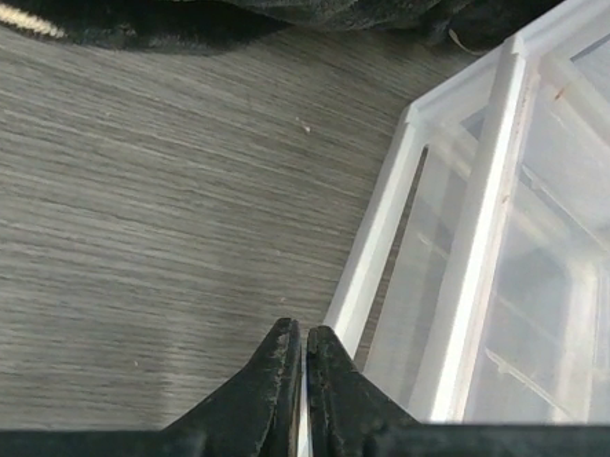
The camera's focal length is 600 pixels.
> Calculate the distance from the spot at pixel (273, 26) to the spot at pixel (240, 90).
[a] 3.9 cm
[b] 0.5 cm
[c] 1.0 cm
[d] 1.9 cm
a
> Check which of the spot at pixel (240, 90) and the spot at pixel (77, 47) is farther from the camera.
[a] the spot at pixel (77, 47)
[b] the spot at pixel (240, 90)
b
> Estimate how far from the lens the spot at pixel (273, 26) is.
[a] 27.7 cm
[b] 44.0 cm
a
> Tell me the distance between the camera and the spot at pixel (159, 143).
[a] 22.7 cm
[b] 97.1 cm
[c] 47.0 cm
a
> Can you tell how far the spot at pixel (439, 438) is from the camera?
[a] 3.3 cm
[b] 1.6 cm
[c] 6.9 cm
a
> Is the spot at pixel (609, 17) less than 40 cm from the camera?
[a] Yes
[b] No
a
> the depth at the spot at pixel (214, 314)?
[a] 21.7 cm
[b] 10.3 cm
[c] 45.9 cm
a
